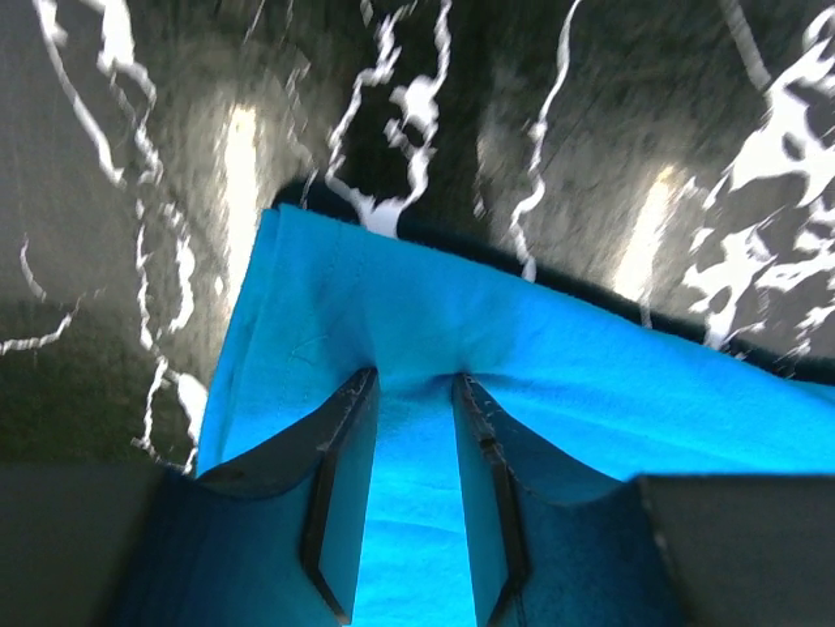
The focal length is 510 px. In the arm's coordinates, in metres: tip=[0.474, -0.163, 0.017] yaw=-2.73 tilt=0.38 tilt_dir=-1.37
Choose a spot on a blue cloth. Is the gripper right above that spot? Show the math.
Blue cloth: at (341, 299)
Going straight down, the gripper lands at: (413, 384)
Error right in the image ≈ -0.019 m
Error up in the image ≈ 0.028 m
Image right, in the arm's axes = (cos(yaw), sin(yaw)) = (cos(-2.73), sin(-2.73)) = (-0.916, -0.400)
Image up, in the arm's axes = (-sin(yaw), cos(yaw)) = (0.400, -0.916)
Move = error right × image right + error up × image up = -0.019 × (-0.916, -0.400) + 0.028 × (0.400, -0.916) = (0.029, -0.018) m
Target = tip + move = (0.474, -0.163) + (0.029, -0.018) = (0.503, -0.181) m
Length of the move = √(0.029² + (-0.018)²) = 0.034 m
Lined up (within 0.02 m)? 0.034 ≥ 0.02, so no
